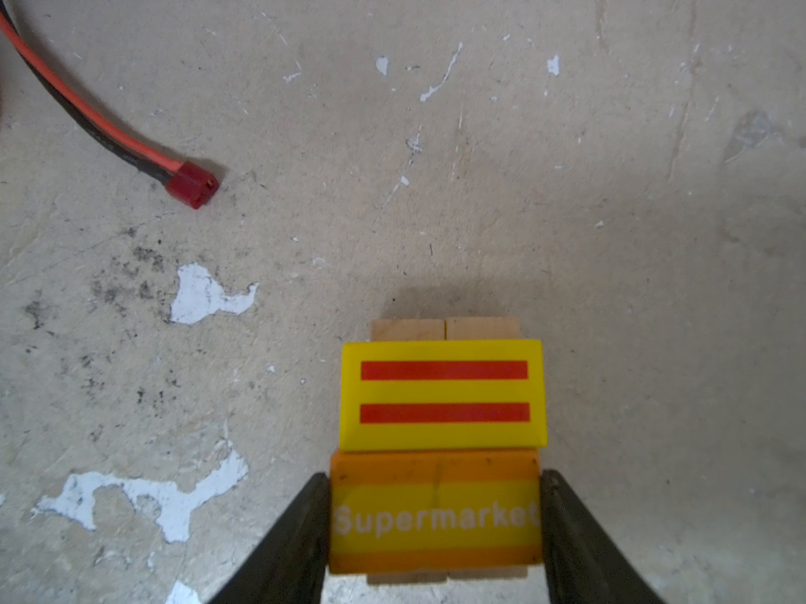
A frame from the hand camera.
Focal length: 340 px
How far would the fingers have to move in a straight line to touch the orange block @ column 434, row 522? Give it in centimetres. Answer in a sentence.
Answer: That's about 0.7cm.
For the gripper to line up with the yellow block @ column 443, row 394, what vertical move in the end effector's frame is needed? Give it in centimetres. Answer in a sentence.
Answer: Shift 2.2cm up to line up.
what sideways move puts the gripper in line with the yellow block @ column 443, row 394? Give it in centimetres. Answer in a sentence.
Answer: That's 0.5cm to the right.
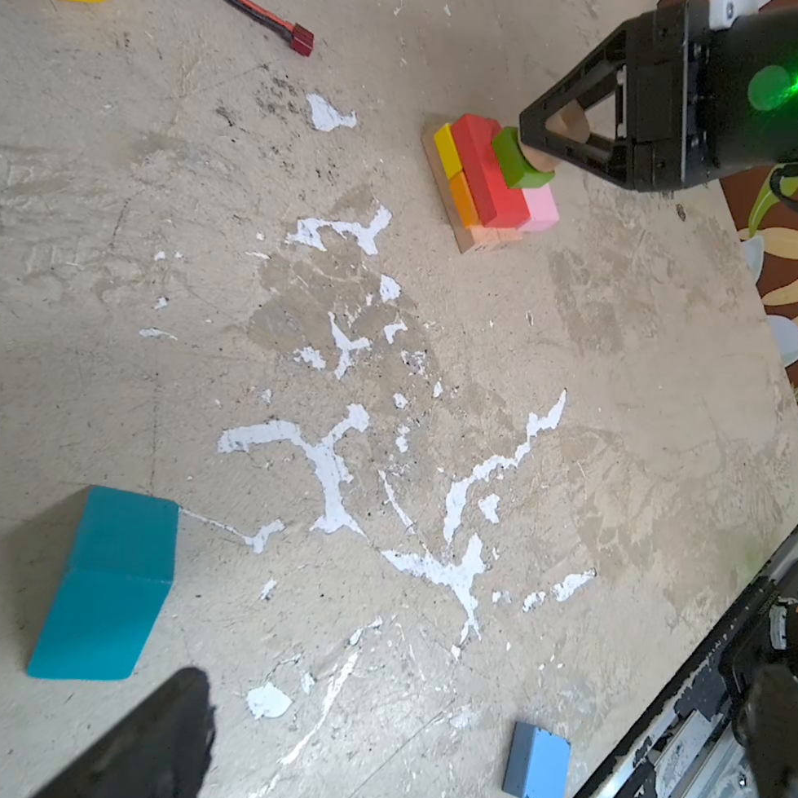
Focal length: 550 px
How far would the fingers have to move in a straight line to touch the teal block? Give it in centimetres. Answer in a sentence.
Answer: That's about 13.9cm.
